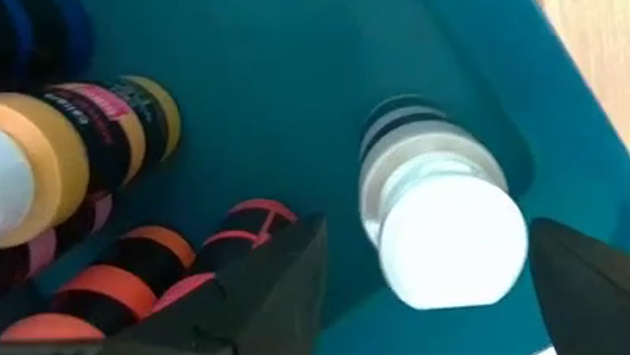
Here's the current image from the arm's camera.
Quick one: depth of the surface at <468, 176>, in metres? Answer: 0.087 metres or so.
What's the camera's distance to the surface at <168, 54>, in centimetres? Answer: Roughly 18.7 centimetres.
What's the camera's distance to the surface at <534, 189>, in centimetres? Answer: 18.3 centimetres or so.
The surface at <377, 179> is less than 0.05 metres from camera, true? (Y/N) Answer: N
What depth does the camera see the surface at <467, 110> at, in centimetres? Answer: Looks like 18.1 centimetres.
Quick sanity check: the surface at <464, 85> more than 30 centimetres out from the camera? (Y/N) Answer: N
